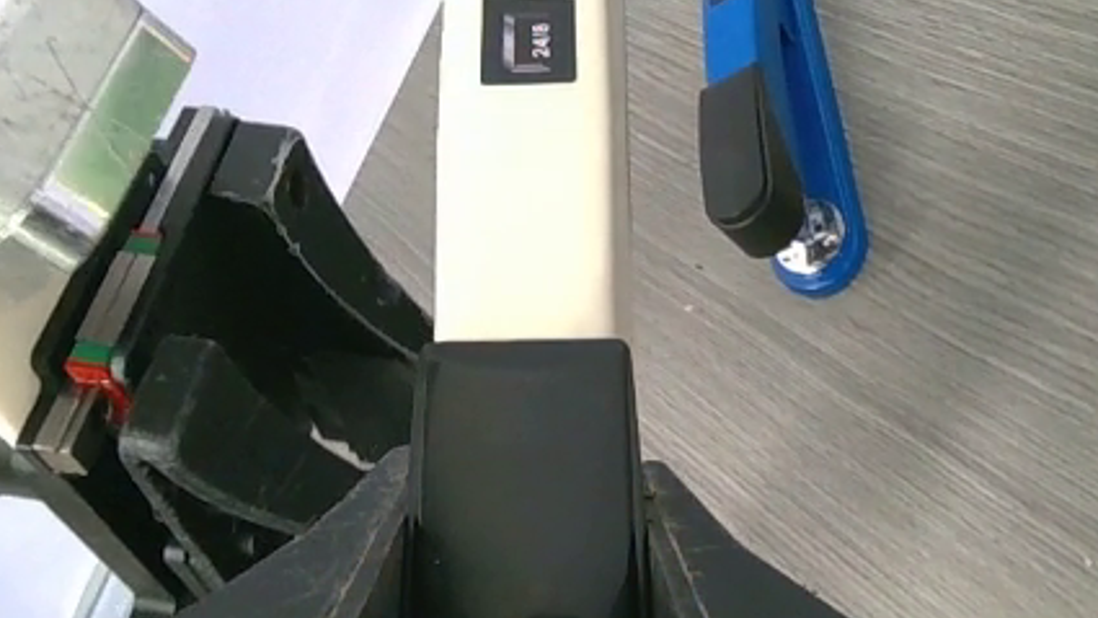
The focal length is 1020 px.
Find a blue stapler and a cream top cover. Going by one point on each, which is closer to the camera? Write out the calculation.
Blue stapler: at (773, 135), depth ≈ 34.1 cm
Cream top cover: at (530, 76), depth ≈ 13.5 cm
Compare the depths: 13.5 < 34.1
Answer: cream top cover
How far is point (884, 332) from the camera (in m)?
0.357
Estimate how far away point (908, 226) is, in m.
0.358
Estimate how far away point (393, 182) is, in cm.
58.1
